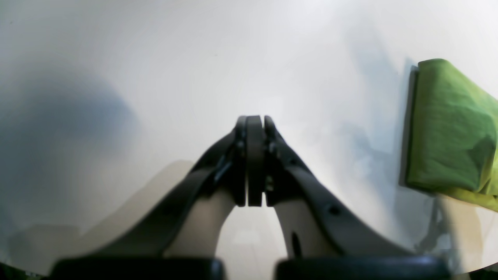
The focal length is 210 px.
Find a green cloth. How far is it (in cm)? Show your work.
Location: (452, 158)
Opposite edges: (451, 196), (462, 74)
Apparent size = √((462 - 451)² + (196 - 74)²) = 122 px
True size ≈ 15.6 cm
Depth = focal length × true size / apparent size = 210 × 15.6 / 122 = 26.9 cm
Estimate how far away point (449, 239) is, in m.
0.260
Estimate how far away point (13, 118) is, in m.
0.147
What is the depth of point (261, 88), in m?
0.210
